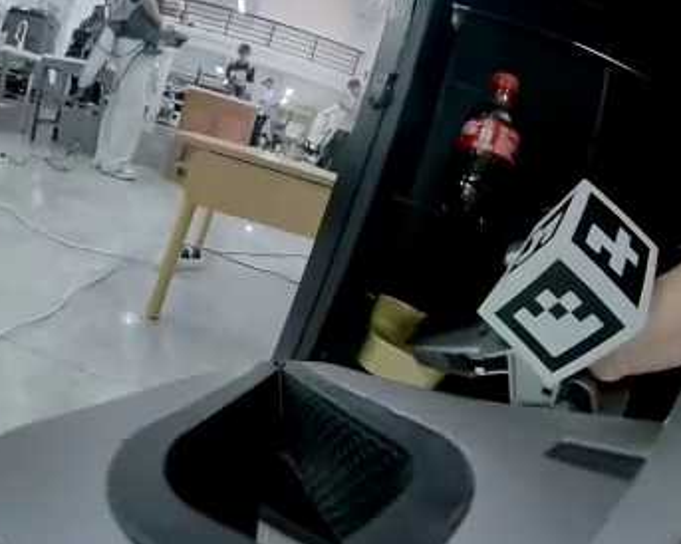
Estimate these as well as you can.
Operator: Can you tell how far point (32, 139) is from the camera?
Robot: 153.8 centimeters.
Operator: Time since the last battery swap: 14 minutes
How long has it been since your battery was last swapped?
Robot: It has been 14 minutes since my last battery swap.
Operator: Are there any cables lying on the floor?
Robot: Yes, there are.
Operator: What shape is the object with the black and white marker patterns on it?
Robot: A cube
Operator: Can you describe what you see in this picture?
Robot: I see a dark compartment holding a bottle with a red cap, a hand-held gripper with a marker cube by a yellowish object, and a bright room with wooden furniture and people behind.
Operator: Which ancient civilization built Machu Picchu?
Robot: Machu Picchu was built by the Inca civilization in the 15th century.
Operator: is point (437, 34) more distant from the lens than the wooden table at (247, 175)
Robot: No.
